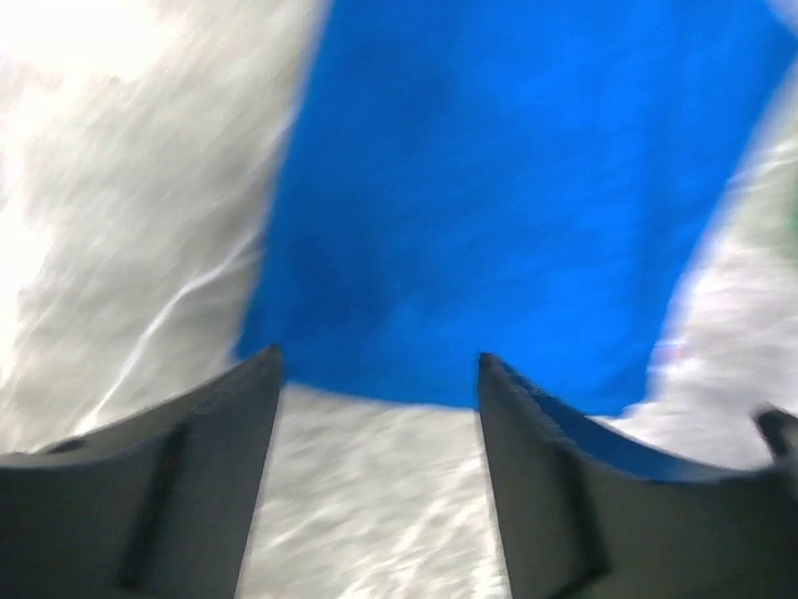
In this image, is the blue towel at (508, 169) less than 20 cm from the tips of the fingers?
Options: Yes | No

Yes

